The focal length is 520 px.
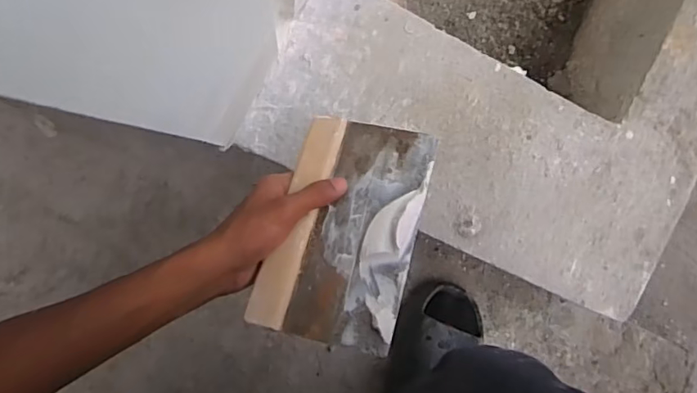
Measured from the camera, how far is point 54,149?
62.7 centimetres

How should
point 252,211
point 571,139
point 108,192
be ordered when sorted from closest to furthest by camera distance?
point 252,211
point 571,139
point 108,192

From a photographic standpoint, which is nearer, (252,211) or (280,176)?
(252,211)

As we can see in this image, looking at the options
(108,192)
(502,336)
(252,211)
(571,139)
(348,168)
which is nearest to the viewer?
(252,211)

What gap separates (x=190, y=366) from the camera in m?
0.690

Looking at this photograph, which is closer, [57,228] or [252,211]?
[252,211]

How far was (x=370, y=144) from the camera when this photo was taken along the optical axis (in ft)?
1.512

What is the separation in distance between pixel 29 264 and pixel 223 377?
0.286 metres

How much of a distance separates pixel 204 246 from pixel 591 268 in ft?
1.443

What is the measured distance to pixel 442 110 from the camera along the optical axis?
55.2 centimetres

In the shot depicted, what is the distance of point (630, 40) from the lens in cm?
63.9

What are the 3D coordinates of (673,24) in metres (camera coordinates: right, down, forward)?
(0.359, -0.190, 0.569)

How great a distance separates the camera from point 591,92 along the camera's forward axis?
26.53 inches

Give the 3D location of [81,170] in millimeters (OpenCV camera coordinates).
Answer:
(-329, -32, 637)

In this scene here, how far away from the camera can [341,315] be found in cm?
39.5

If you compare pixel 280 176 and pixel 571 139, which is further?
pixel 571 139

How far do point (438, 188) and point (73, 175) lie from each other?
0.442 metres

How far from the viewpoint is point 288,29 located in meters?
0.521

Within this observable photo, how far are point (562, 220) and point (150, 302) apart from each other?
1.441 feet

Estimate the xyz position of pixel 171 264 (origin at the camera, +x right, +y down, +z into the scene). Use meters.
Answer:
(-0.130, 0.050, 0.380)

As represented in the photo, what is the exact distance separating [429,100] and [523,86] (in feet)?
0.349

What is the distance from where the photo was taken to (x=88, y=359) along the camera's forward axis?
35.9 centimetres

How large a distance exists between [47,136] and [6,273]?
181mm
